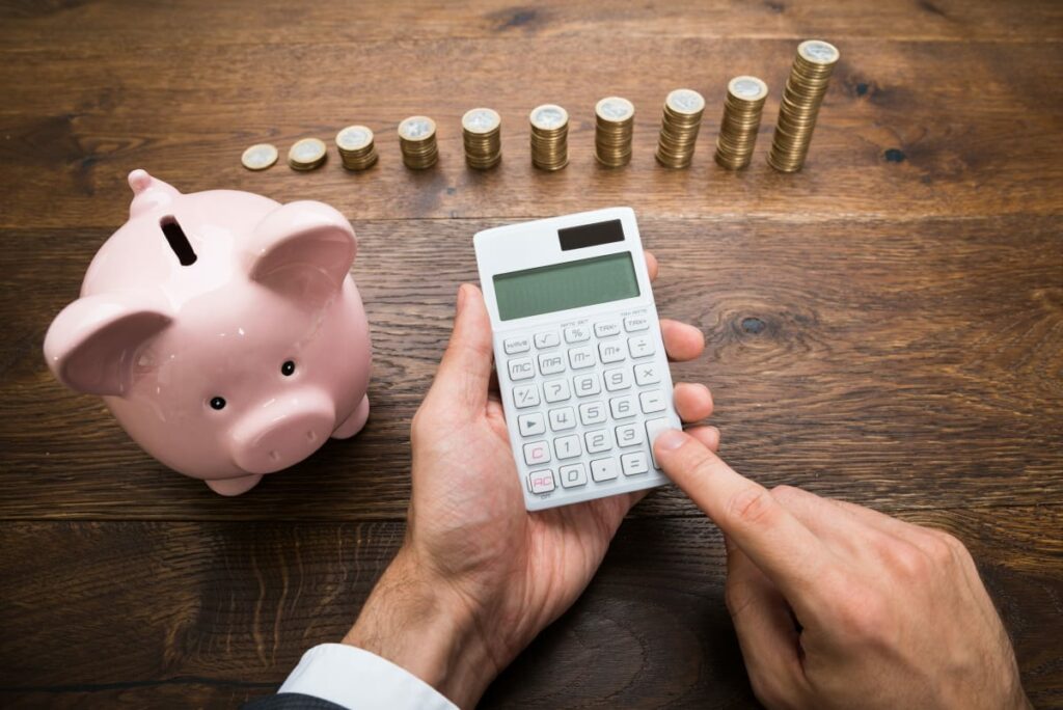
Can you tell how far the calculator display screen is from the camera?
From where the picture was taken, the calculator display screen is about 475 mm away.
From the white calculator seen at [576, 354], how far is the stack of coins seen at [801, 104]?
The straight-line distance between the white calculator seen at [576, 354] and the stack of coins seen at [801, 104] is 214 mm.
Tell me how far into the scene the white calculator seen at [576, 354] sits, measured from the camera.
The scene depth at the white calculator seen at [576, 354] is 466 mm.
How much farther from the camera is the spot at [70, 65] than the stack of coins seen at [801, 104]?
How much farther the spot at [70, 65] is than the stack of coins seen at [801, 104] from the camera: 92 mm.
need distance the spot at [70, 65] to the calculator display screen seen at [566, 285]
The direct distance between the spot at [70, 65] and the calculator display screen seen at [566, 285] works out to 390 mm.
